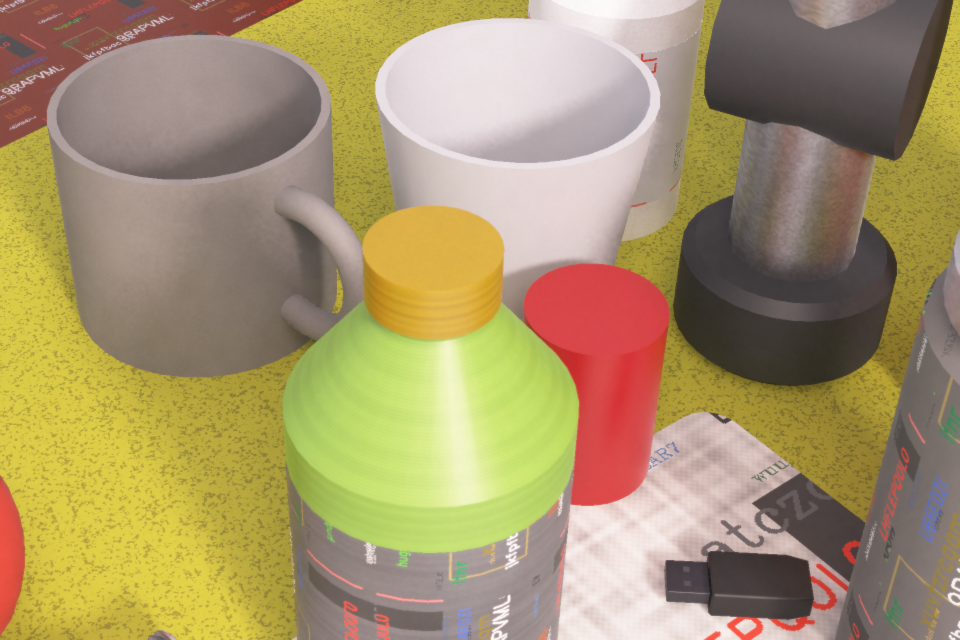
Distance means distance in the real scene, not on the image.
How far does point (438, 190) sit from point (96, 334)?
136 millimetres

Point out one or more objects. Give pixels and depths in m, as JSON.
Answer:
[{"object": "cylinder", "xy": [605, 368], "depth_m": 0.445}, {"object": "cup", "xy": [521, 118], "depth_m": 0.535}]

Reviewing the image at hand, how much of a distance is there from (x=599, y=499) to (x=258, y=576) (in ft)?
0.338

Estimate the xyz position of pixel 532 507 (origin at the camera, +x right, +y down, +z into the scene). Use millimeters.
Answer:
(12, 41, 353)

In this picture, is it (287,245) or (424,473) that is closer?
(424,473)

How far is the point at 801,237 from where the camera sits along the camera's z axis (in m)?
0.503

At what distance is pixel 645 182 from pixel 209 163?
156mm

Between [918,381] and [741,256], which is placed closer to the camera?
[918,381]

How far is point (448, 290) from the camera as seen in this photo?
0.327 metres

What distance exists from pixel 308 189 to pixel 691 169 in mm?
184

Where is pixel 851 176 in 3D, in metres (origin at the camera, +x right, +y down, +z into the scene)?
(0.114, -0.044, 0.491)

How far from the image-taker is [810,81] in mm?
462

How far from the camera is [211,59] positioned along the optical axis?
0.545 meters

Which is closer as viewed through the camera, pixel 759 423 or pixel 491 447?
pixel 491 447

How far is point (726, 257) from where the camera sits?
1.717 ft

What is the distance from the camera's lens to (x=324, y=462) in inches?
13.65

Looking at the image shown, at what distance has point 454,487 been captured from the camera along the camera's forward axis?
0.340m

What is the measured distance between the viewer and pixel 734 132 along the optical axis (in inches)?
25.44
